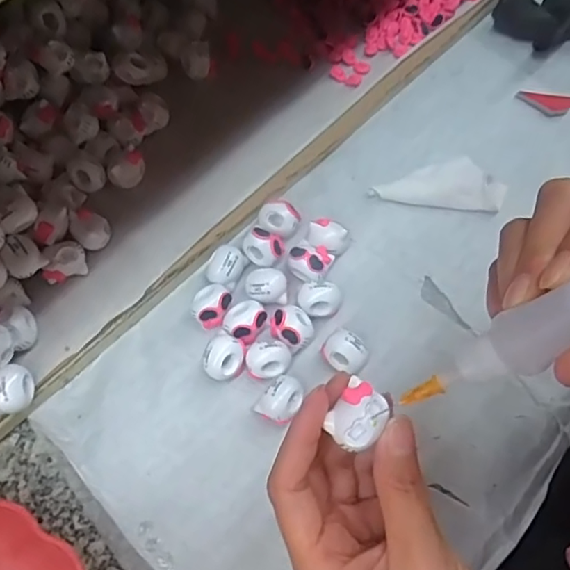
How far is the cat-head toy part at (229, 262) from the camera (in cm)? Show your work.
Endpoints: (235, 246), (213, 283)
Actual size ≈ 2.6 cm
Size in pixels = √((235 - 213)² + (283 - 246)²) = 43 px
Focal length ≈ 560 px
Depth = focal length · actual size / size in pixels = 560 · 2.6 / 43 = 33.9 cm
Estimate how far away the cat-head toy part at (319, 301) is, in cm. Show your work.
Endpoints: (296, 299), (342, 299)
Actual size ≈ 2.7 cm
Size in pixels = 342 - 296 = 46 px
Depth = focal length · actual size / size in pixels = 560 · 2.7 / 46 = 32.9 cm
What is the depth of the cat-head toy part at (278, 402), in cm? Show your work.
Endpoints: (297, 379), (266, 417)
Actual size ≈ 2.8 cm
Size in pixels = √((297 - 266)² + (417 - 379)²) = 49 px
Depth = focal length · actual size / size in pixels = 560 · 2.8 / 49 = 32.0 cm
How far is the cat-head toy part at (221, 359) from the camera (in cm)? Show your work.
Endpoints: (223, 332), (223, 381)
Actual size ≈ 2.8 cm
Size in pixels = 381 - 332 = 49 px
Depth = focal length · actual size / size in pixels = 560 · 2.8 / 49 = 32.0 cm
